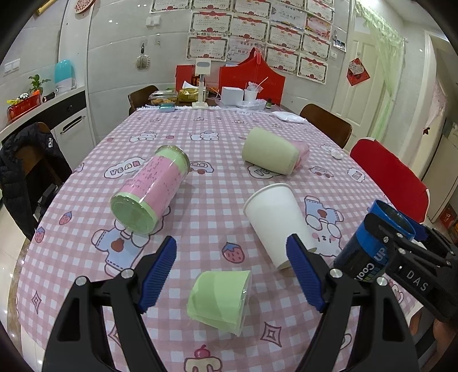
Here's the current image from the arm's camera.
Okay, so there's the pale green cup at column 272, row 154. Is the short green cup at column 219, row 300 farther from the camera than that, or closer? Format: JSON
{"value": "closer"}
Would the gripper, opening to 1.3 inches, be too small for the pale green cup at column 272, row 154? Format: JSON
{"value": true}
To place the pink-and-green cup at column 149, row 192 at the pale green cup at column 272, row 154, which direction across the image would it travel, left or right? Format: JSON
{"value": "right"}
In relation to the pink-and-green cup at column 149, row 192, is the white paper cup at column 275, row 223 right or left in the image? Format: JSON
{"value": "right"}
For the pink-and-green cup at column 149, row 192, the stationary target, which direction must the short green cup at column 219, row 300 be moved horizontally in the image? Format: JSON
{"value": "left"}
